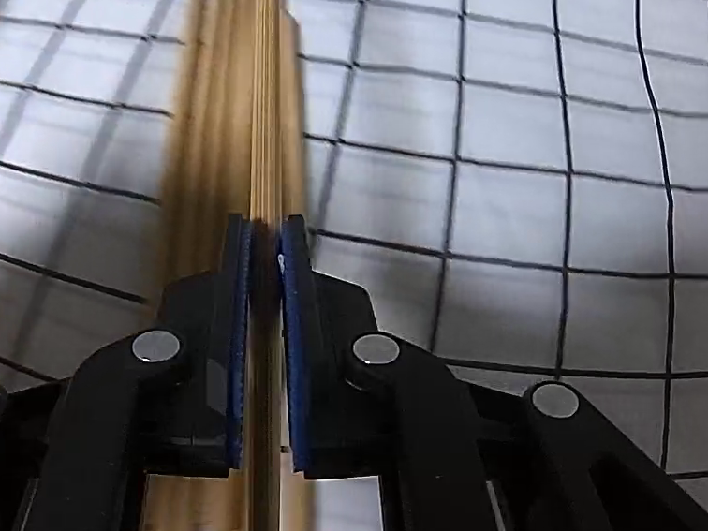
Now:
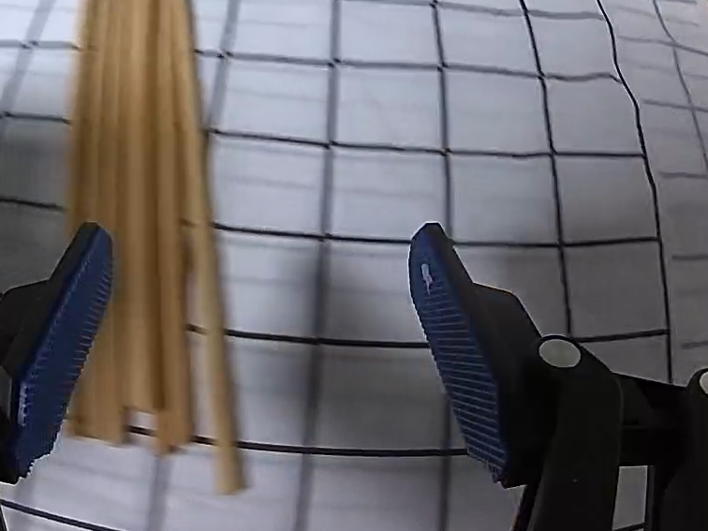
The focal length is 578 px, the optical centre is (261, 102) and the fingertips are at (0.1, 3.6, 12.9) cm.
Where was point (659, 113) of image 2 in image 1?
out of view
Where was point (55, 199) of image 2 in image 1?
[138, 290]
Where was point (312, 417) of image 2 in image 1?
out of view
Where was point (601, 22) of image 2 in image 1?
out of view
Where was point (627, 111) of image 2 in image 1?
out of view
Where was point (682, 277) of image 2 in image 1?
out of view
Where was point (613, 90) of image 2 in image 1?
out of view
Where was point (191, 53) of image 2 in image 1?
[300, 136]
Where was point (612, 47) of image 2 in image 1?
out of view
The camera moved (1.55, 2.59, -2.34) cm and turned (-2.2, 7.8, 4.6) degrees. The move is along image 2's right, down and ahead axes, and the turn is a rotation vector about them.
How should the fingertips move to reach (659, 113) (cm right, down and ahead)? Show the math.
Match in image 1: out of view, so can't triangulate
Depth ≈ 22.8 cm
Right of the camera ≈ 19.0 cm
Down from the camera ≈ 0.5 cm
Offset = (right, down, depth) - fingertips = (19.0, 0.5, 22.8) - (0.1, 3.6, 12.9) = (18.9, -3.1, 9.9) cm
Between the fingers? no
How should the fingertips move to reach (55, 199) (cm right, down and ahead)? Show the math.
Match in image 1: (138, 290)
Lens distortion: small
Without the rotation = (138, 290) rotated by (2.2, -7.8, -4.6) degrees = (70, 285)
Parallax in y = 285 - 199 = 86 px
Pixels from centre = 285 - 102 = 183 px
Depth = (focal length × move down - pixels from centre × move ahead) / parallax = (578 × 2.59 - 183 × (-2.34)) / 86 = (1497.02 - (-428.22)) / 86 = 1925.24 / 86 = 22.4 cm
Right of the camera ≈ -8.4 cm
Down from the camera ≈ 4.0 cm
Offset = (right, down, depth) - fingertips = (-8.4, 4.0, 22.4) - (0.1, 3.6, 12.9) = (-8.5, 0.4, 9.5) cm
Between the fingers? no
